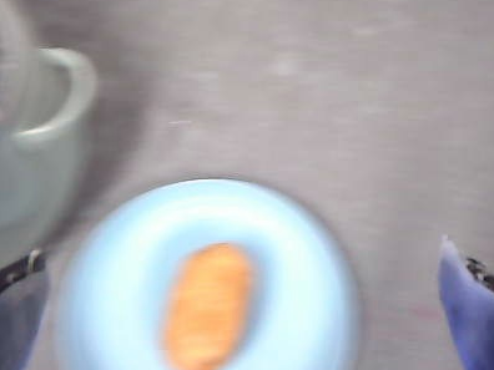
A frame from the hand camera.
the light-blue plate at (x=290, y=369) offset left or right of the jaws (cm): 3 right
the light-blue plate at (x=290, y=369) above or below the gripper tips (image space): below
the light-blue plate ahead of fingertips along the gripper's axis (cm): 20
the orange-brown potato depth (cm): 36
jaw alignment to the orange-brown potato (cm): 2 left, then 14 down
